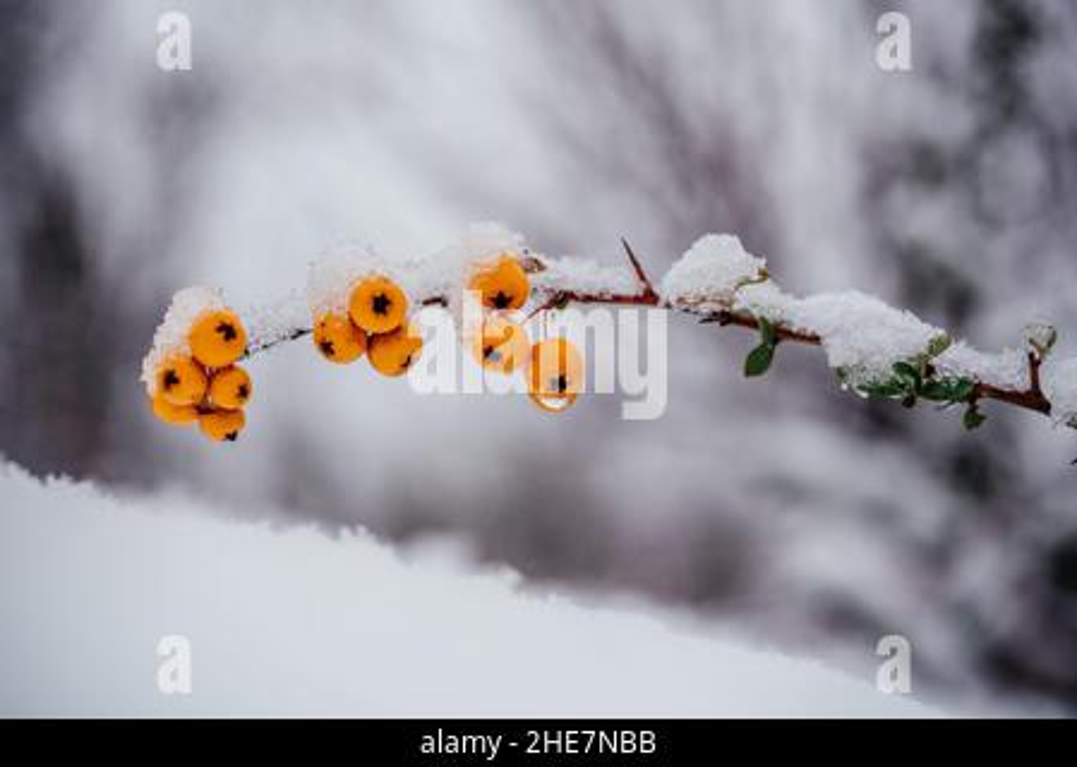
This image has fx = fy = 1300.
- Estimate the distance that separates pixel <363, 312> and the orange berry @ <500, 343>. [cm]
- Approx. 2.1 centimetres.
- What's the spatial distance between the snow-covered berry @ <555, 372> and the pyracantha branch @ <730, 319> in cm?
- Approx. 2.9 centimetres.
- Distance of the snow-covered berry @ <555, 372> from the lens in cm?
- Approx. 17.8 centimetres.
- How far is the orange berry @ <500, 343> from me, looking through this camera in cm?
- Approx. 17.1 centimetres.
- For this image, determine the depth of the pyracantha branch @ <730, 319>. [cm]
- Approx. 15.8 centimetres.
